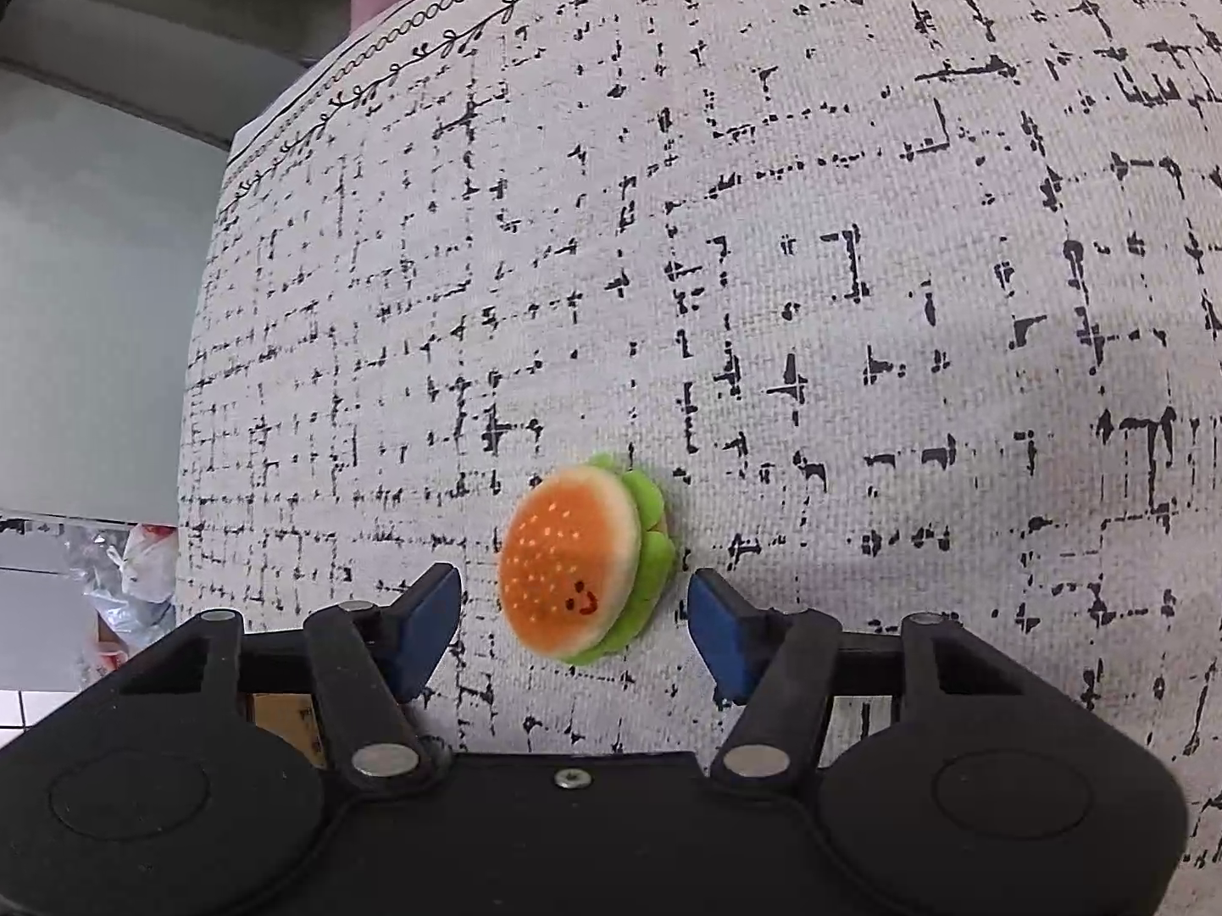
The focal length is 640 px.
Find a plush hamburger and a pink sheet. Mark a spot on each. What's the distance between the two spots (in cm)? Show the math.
Plush hamburger: at (585, 565), depth ≈ 16.1 cm
Pink sheet: at (368, 3), depth ≈ 40.8 cm
Gap in the image plane ≈ 41.2 cm
Depth gap = 40.8 - 16.1 = 24.7 cm
Distance = sqrt(gap in the image plane^2 + depth gap^2) = sqrt(41.2^2 + 24.7^2) = 48.0 cm
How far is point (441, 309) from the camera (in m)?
0.25
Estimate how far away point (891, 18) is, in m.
0.14
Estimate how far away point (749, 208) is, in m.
0.17
